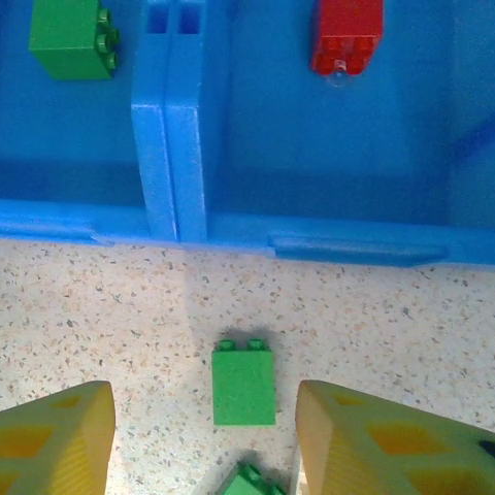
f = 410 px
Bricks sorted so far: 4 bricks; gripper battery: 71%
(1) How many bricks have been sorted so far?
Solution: So far, 4 bricks have been sorted.
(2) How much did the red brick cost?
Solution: Can't tell from the photo
(3) How far should the end effector advance along its axis to be level with the green lego at (244, 383)?
Solution: Close to 0.088 m.
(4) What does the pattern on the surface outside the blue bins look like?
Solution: It is off-white and scattered with small brown and grey flecks.
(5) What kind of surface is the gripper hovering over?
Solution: A pale, speckled tabletop or counter
